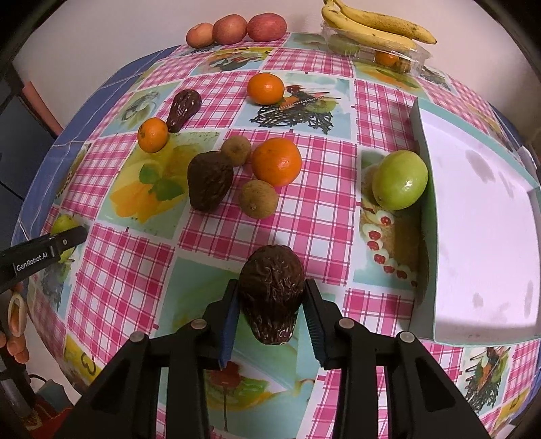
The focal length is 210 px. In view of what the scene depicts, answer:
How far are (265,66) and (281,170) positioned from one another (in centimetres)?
21.2

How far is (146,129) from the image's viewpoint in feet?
0.522

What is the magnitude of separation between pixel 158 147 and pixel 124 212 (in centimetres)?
7.3

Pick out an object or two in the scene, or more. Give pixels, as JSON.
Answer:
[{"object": "bananas", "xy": [377, 25]}, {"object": "clear tray", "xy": [388, 56]}, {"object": "white box", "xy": [479, 236]}]

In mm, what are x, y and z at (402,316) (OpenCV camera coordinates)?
(91, 58, 113)

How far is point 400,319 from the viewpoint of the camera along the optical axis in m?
0.112

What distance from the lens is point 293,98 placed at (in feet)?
0.633

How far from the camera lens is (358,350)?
0.060m

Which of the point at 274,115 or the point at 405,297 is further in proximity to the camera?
the point at 274,115

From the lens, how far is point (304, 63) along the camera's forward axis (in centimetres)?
21.7

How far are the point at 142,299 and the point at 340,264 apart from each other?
0.479 ft

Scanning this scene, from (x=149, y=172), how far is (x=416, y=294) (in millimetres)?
253

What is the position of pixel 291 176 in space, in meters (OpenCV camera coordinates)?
(0.015, -0.037, 0.135)

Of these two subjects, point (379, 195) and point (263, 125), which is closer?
point (379, 195)

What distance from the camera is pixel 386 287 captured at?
12.1cm

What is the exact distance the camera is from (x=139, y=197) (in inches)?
6.51

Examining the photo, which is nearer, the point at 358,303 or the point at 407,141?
the point at 358,303

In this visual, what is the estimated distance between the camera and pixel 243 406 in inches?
3.85
